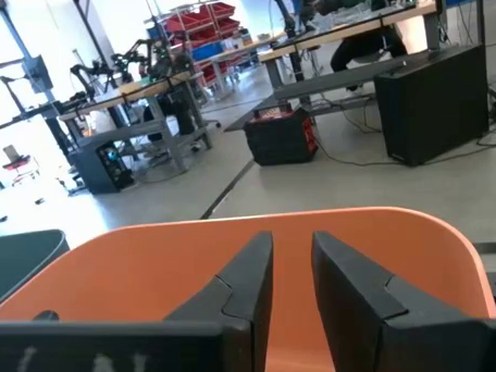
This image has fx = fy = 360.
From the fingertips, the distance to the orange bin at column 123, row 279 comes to 22.8 cm.
